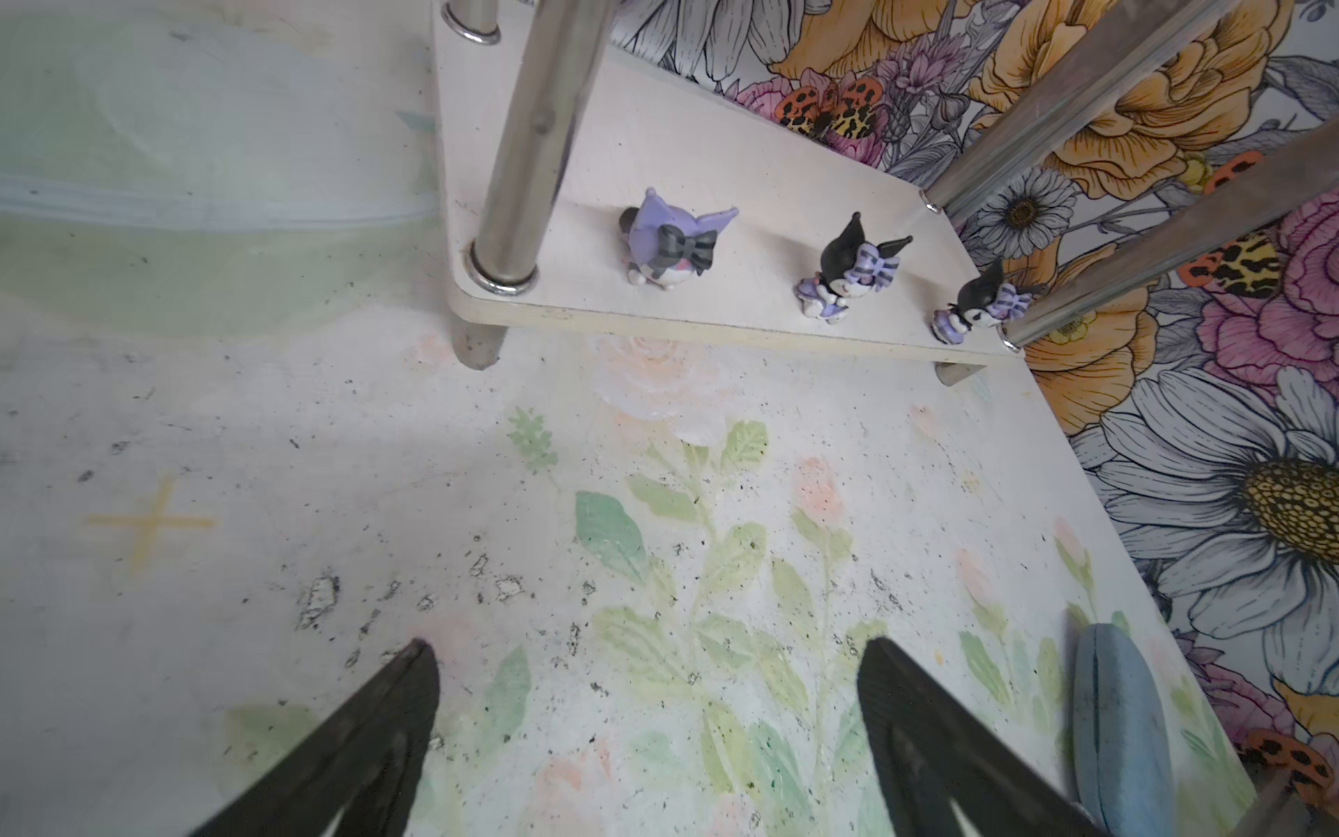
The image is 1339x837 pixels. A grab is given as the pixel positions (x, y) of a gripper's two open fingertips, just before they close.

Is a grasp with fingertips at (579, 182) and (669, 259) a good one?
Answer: No

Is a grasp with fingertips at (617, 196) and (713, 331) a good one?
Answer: Yes

